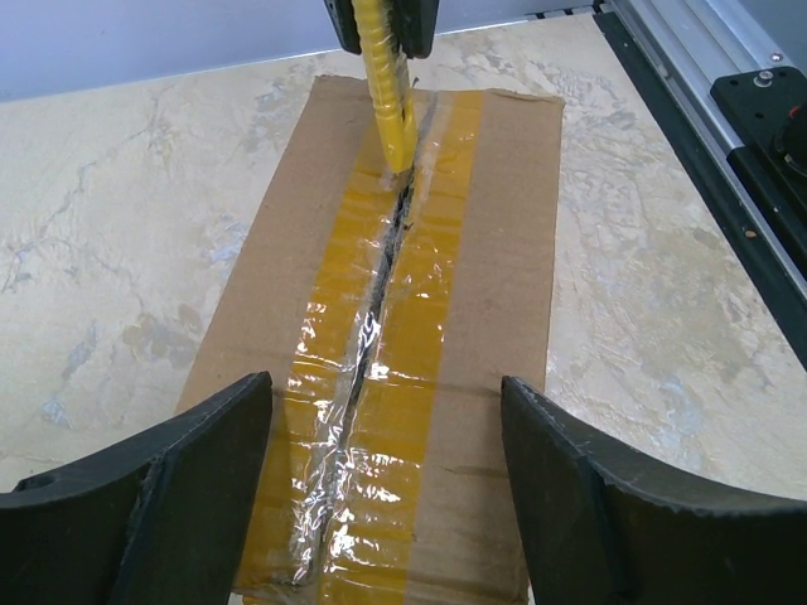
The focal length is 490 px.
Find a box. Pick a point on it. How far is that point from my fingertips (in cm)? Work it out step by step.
Where the fingertips would meet: pixel (384, 387), depth: about 14.8 cm
Box: pixel (387, 305), depth: about 16.5 cm
Ahead = object depth - fingertip depth = 16.5 - 14.8 = 1.7 cm
Right of the fingertips: about 0.0 cm
Down from the fingertips: about -2.5 cm
Total distance = sqrt(ahead^2 + right^2 + down^2) = sqrt(1.7^2 + 0.0^2 + (-2.5)^2) = 3.0 cm
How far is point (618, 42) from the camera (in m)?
0.46
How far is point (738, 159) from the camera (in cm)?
36.8
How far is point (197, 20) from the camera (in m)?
0.48
